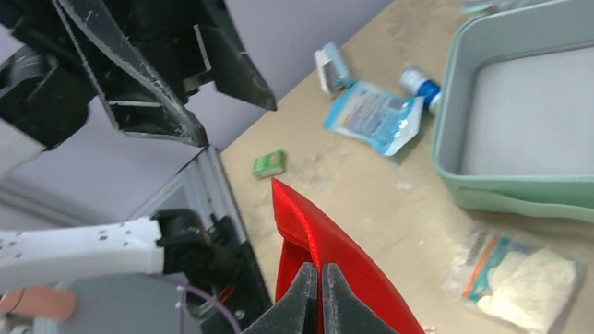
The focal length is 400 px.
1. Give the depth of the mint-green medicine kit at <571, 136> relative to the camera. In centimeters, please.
Around 44.5 cm.
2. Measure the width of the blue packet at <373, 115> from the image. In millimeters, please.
Around 81 mm.
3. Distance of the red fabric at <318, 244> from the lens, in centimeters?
Around 15.7 cm.
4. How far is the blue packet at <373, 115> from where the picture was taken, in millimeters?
Around 594 mm.
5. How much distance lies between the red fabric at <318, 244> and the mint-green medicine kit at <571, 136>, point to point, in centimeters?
Around 41.5 cm.
